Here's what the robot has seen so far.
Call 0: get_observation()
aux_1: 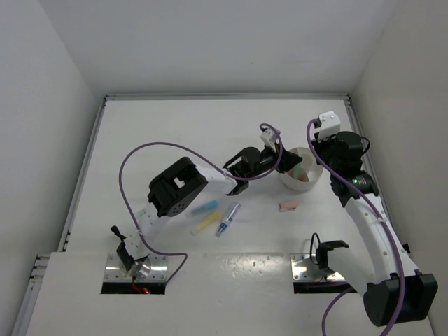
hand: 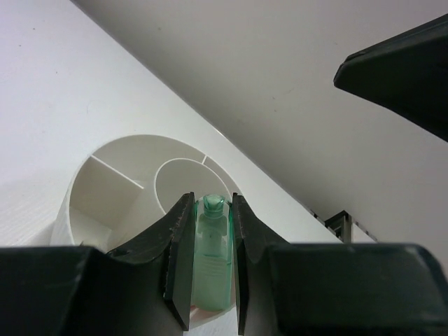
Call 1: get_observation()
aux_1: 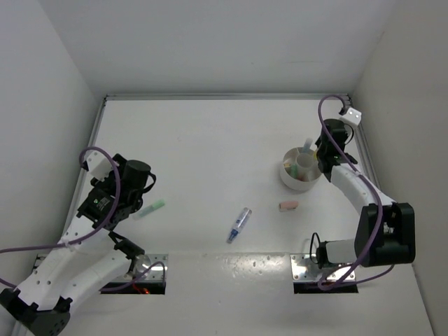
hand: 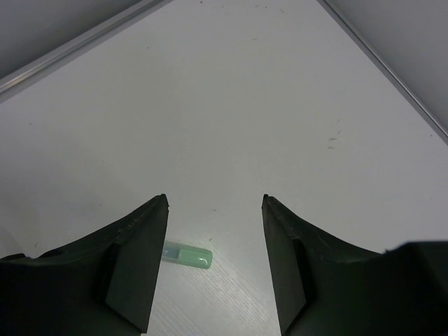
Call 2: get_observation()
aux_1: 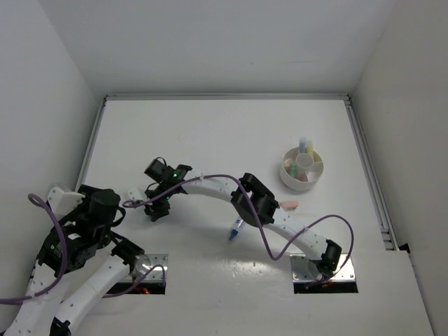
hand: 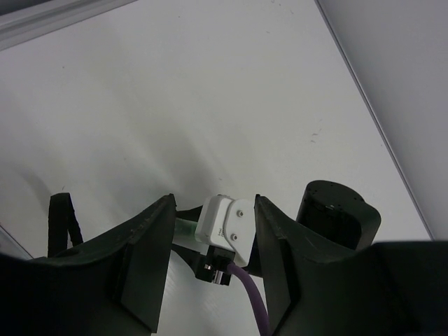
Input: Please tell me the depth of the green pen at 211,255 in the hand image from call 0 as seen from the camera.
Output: 149 mm
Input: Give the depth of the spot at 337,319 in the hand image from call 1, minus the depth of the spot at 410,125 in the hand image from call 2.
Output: -646 mm
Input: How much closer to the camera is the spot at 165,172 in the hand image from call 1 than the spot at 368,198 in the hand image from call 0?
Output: 150 mm
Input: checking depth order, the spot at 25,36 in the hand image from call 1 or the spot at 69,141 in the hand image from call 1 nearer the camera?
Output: the spot at 69,141 in the hand image from call 1
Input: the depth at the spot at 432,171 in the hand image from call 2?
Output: 741 mm
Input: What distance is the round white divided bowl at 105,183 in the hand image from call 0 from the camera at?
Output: 191 mm
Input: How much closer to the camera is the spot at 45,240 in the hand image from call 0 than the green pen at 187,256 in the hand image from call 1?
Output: 123 mm
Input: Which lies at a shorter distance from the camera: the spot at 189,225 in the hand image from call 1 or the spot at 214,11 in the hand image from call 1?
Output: the spot at 189,225 in the hand image from call 1
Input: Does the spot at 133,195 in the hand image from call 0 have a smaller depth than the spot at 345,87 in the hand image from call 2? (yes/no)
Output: yes
